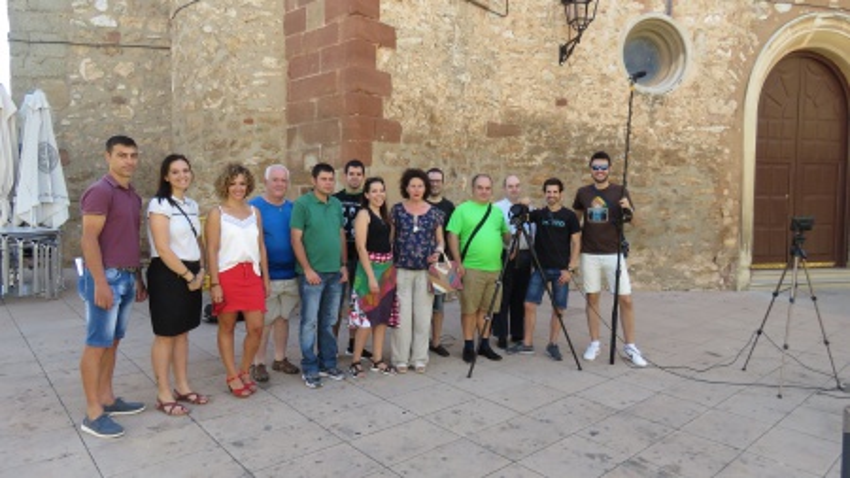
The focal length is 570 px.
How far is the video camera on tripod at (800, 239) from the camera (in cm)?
434.8
